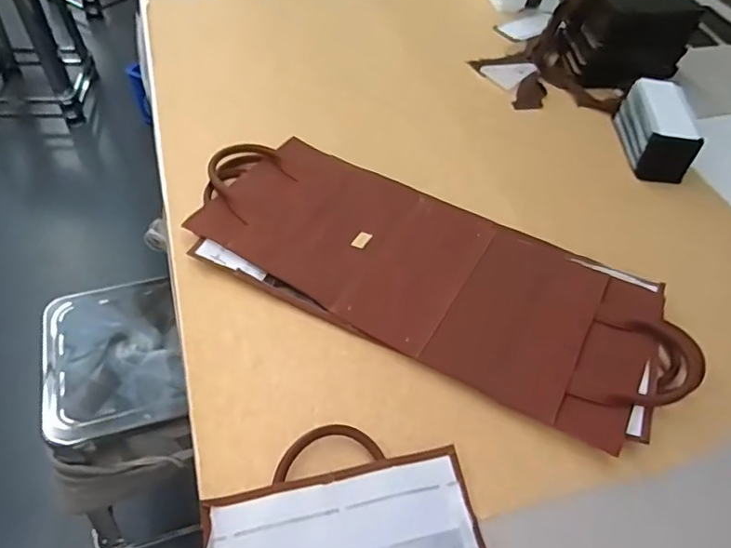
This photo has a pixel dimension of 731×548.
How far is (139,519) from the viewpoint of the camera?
1.101 metres

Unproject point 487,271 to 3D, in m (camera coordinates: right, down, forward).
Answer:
(0.147, -0.003, 0.673)

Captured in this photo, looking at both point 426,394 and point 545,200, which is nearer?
point 426,394

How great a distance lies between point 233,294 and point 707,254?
1.968 feet

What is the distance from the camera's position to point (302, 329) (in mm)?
605

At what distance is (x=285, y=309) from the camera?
0.619 metres

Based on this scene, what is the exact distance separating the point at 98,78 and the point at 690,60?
6.853 ft

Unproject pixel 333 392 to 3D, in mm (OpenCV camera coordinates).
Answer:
(-33, 122, 565)

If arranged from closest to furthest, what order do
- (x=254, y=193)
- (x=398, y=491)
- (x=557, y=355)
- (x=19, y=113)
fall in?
(x=398, y=491), (x=557, y=355), (x=254, y=193), (x=19, y=113)

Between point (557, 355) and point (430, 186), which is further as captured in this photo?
point (430, 186)

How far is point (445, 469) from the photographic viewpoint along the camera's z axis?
51.0 cm

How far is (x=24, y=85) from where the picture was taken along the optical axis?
2213 mm

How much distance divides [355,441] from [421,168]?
1.410ft

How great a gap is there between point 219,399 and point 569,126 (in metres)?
0.721

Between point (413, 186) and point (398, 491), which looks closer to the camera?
point (398, 491)

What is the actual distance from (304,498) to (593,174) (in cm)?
64.5

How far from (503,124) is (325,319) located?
48.7cm

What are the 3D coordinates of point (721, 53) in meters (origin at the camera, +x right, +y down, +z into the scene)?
(0.727, -0.451, 1.176)

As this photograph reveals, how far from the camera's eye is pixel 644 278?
701mm

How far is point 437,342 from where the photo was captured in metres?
0.605

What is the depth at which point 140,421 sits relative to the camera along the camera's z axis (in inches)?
31.86

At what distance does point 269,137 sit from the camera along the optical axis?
797mm

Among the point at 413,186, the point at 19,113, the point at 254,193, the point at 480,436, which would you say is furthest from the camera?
the point at 19,113
